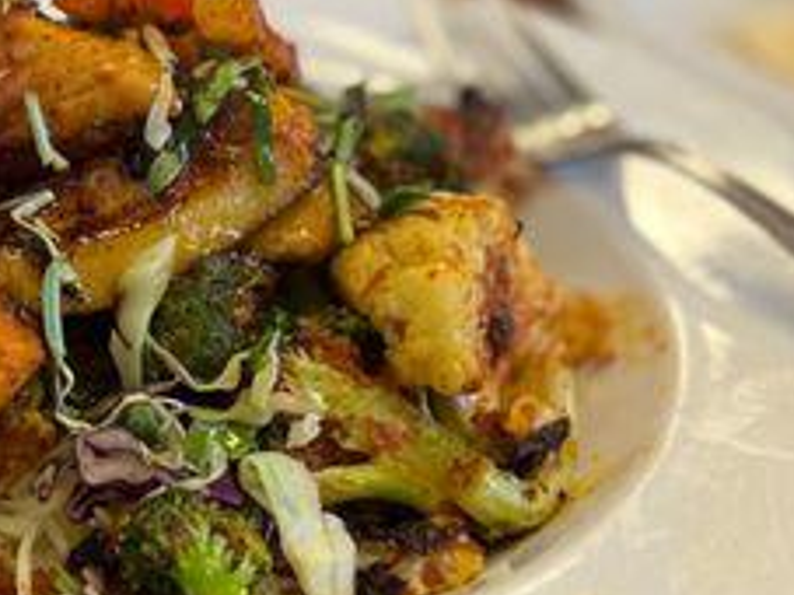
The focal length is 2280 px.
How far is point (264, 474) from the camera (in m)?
0.38
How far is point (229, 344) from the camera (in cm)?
38.5
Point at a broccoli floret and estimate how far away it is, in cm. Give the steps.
Location: (414, 453)
Edges: (285, 372), (543, 519)
Apparent span = sqrt((543 - 285)**2 + (519 - 372)**2) = 297 px
Actual span ~ 5.1 cm
Distance = focal length * actual span / apparent span = 2280 * 5.1 / 297 = 39.2 cm
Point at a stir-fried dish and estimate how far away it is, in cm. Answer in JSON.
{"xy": [138, 327], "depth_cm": 38.0}
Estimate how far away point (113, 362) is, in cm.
39.1
